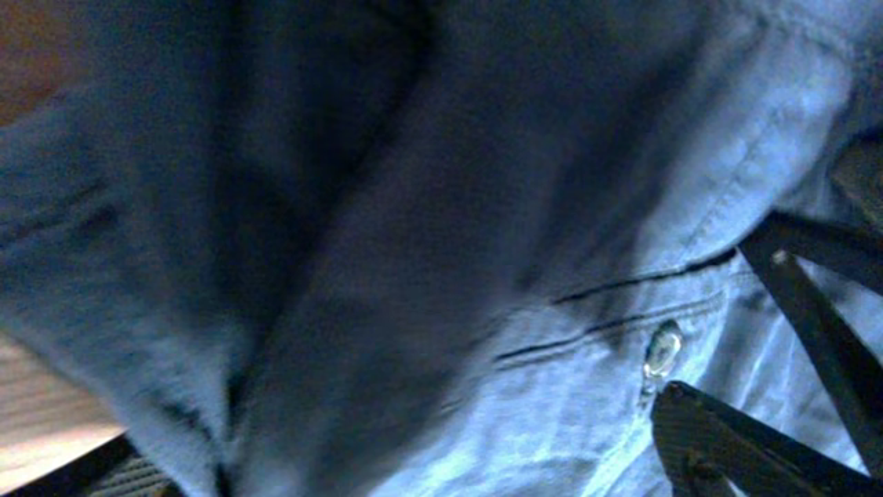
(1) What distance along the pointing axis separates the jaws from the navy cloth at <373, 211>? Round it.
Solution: around 1 cm
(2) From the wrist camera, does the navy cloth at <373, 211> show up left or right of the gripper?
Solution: left
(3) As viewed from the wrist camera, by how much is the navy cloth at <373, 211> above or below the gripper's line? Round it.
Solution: up 4 cm
